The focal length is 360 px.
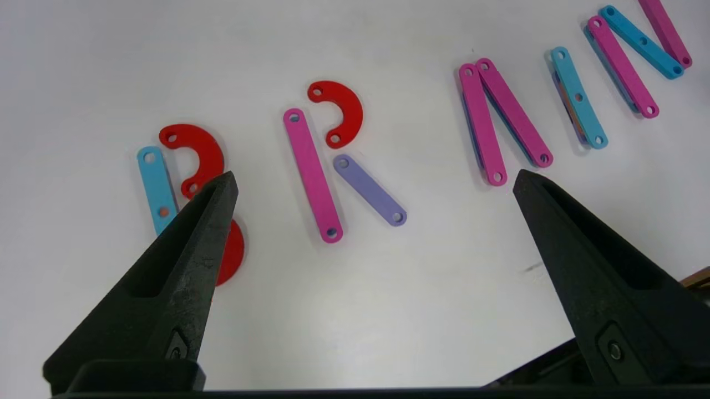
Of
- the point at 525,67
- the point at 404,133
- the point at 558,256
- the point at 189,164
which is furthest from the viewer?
the point at 525,67

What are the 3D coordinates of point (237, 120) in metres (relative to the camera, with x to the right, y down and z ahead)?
(-0.107, -0.072, 0.337)

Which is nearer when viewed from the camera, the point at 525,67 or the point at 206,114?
the point at 206,114

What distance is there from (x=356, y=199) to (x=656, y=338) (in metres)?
0.28

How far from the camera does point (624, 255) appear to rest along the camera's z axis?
0.09 m

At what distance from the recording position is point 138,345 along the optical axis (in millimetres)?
65

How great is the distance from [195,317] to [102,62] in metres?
0.35

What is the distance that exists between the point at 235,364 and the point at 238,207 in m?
0.13

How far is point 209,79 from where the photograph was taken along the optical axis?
342mm

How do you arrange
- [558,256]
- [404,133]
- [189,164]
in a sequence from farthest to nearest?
[404,133]
[189,164]
[558,256]

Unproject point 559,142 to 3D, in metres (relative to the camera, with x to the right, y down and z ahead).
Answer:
(0.218, -0.057, 0.373)

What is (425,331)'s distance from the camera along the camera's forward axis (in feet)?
1.05

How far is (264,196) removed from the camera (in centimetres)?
32.6

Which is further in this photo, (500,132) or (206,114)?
(500,132)

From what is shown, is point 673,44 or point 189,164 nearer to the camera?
point 189,164

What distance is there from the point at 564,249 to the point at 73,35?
43.6 centimetres

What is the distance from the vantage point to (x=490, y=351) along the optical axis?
323mm

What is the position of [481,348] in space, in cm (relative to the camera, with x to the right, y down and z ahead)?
(11.8, 13.7, 32.2)

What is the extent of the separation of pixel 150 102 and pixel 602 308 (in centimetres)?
36.8

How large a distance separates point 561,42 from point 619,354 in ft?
1.38

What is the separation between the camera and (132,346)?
6.5 cm

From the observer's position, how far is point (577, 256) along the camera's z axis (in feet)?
0.29

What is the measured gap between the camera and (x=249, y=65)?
0.35m
